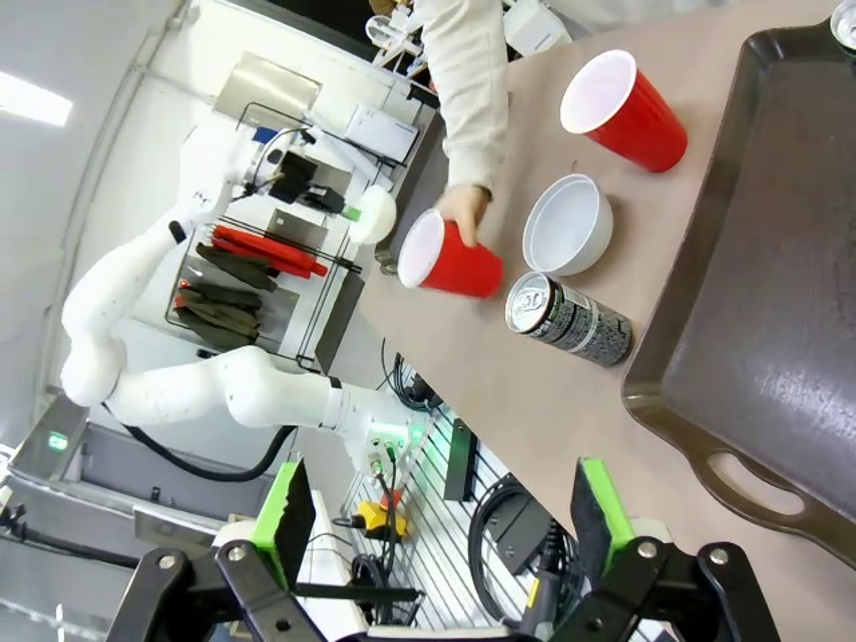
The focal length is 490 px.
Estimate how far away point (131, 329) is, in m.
4.044
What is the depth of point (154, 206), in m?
3.875
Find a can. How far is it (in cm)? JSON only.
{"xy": [545, 310], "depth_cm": 36.6}
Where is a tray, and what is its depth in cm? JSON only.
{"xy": [741, 371], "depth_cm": 31.0}
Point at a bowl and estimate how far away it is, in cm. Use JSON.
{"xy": [569, 226], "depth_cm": 52.9}
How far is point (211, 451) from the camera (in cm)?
439.1
